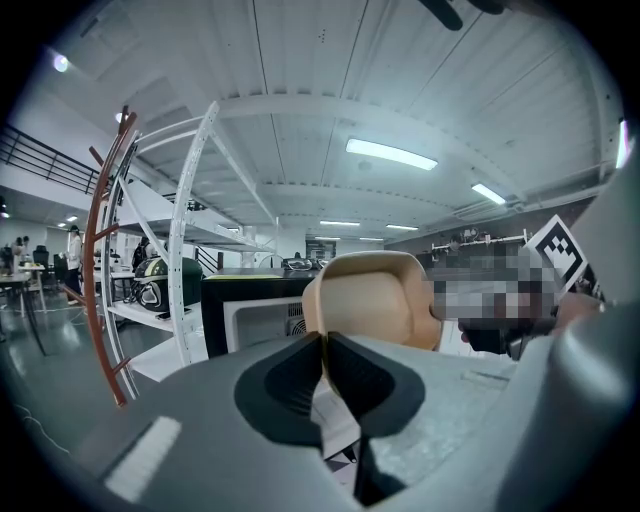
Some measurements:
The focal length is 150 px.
what is distance of the container at 380,306 to the camera
Measure in cm. Round it.
=> Depth: 16 centimeters.
Estimate the distance from the camera to the spot at 250,210. Measure in cm. Round it.
=> I'd estimate 158 centimeters.
Find the distance between the spot at 203,229 and the camera. Measure in cm. Round it.
=> Roughly 58 centimeters.
The spot at 200,151 and the spot at 240,134: which of them is farther from the lens?
=> Probably the spot at 240,134.
